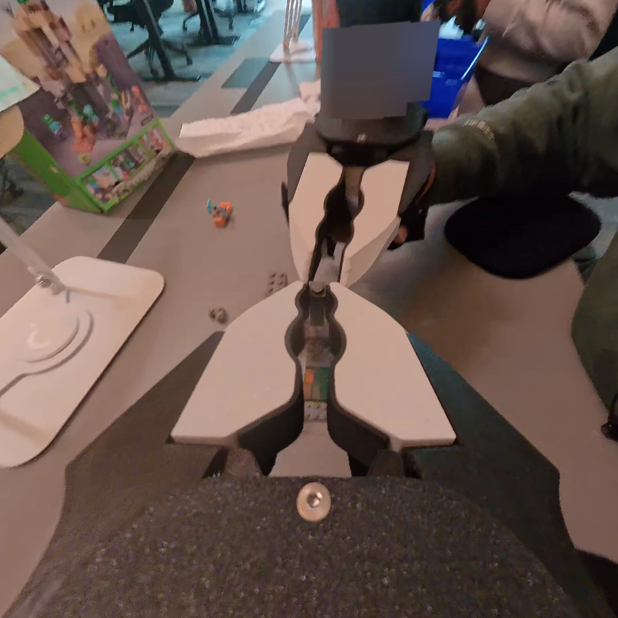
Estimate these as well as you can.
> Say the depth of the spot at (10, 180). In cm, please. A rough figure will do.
About 185 centimetres from the camera.
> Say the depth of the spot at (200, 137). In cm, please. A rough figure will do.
About 48 centimetres from the camera.
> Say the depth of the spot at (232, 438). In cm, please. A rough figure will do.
About 6 centimetres from the camera.
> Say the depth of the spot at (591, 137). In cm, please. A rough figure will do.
About 28 centimetres from the camera.
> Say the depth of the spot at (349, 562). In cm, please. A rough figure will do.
About 4 centimetres from the camera.
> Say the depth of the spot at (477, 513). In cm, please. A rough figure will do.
About 5 centimetres from the camera.
